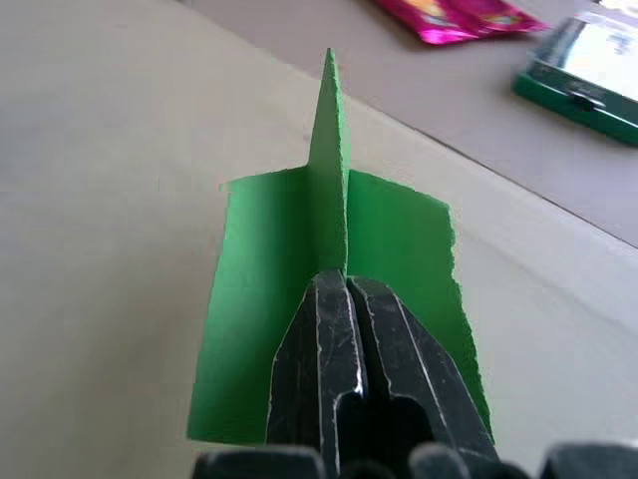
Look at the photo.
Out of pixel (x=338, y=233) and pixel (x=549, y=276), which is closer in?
pixel (x=338, y=233)
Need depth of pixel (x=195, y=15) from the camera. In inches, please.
11.6
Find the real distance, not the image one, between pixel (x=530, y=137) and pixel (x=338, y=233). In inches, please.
8.0
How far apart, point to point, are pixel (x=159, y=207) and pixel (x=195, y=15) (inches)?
7.4
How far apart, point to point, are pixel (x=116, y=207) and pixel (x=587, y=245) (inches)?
9.1
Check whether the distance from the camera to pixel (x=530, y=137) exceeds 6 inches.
Yes
